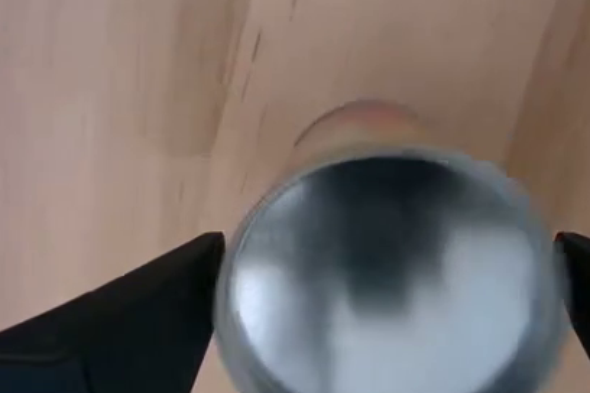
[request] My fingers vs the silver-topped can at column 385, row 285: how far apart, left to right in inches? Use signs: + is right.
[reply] -0.2
